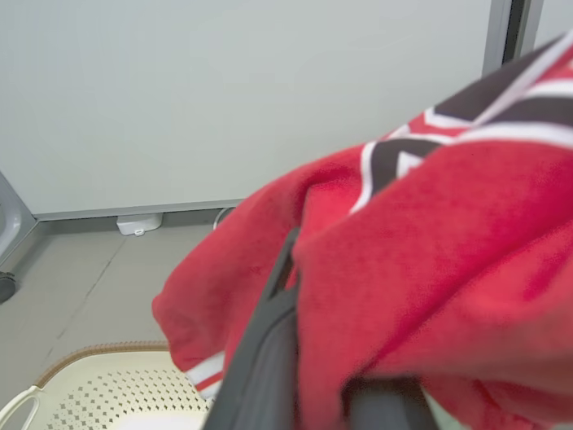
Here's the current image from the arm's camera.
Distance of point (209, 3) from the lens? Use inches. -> 23.6 in
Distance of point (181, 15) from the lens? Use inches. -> 24.3 in
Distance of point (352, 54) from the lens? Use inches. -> 24.5 in
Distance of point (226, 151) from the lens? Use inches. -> 30.1 in
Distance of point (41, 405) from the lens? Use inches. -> 19.3 in
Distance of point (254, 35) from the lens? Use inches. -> 24.5 in
